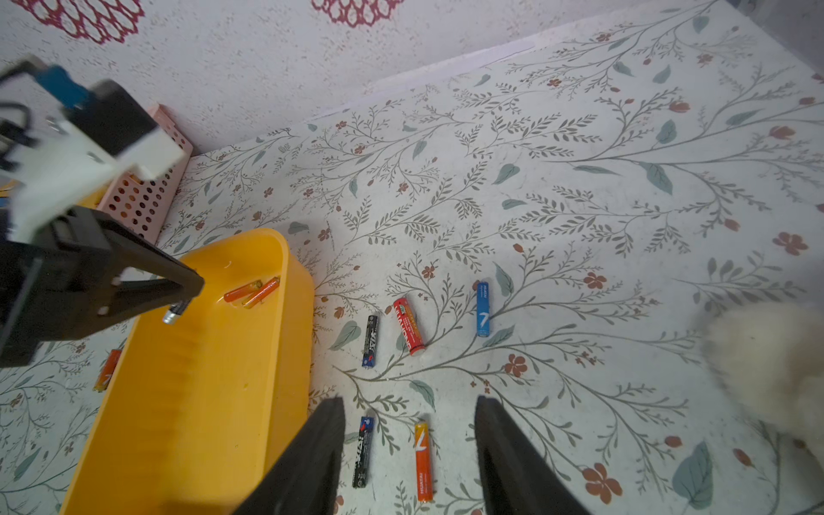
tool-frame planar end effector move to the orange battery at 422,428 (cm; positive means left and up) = -0.9, -11.4
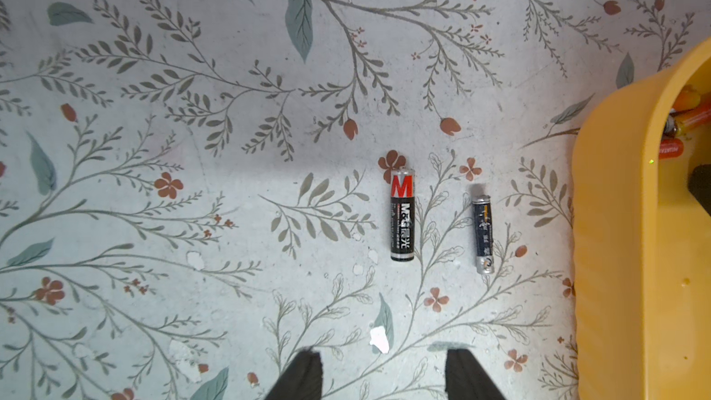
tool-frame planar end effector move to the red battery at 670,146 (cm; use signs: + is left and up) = -15.3, 3.3
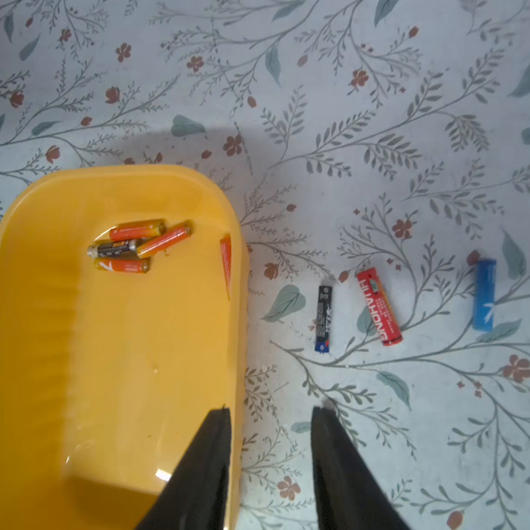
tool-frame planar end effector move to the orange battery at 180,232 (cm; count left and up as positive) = 7.0, 0.3
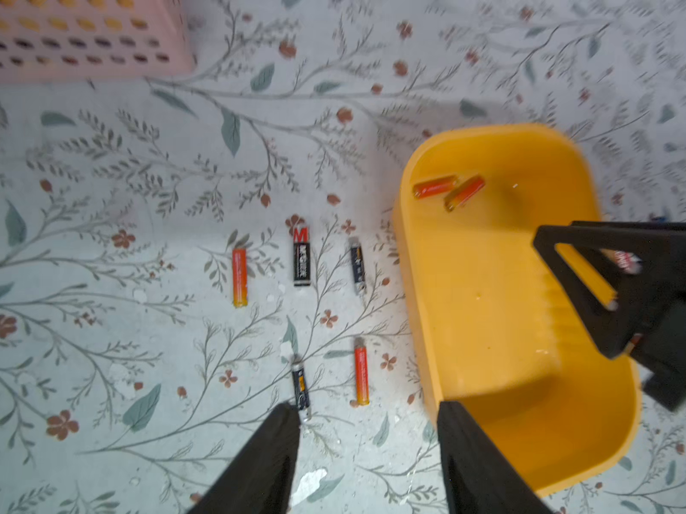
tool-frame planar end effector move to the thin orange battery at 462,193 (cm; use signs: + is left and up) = -7.9, 1.5
